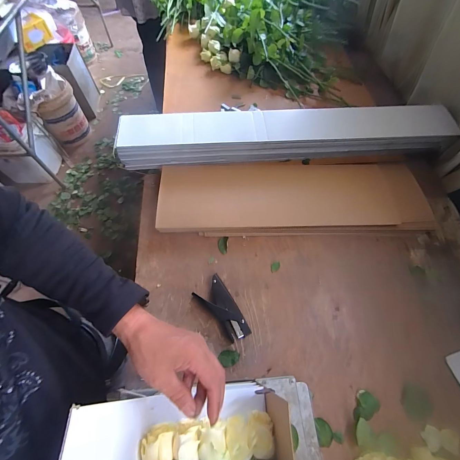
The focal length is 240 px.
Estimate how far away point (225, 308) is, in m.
0.548
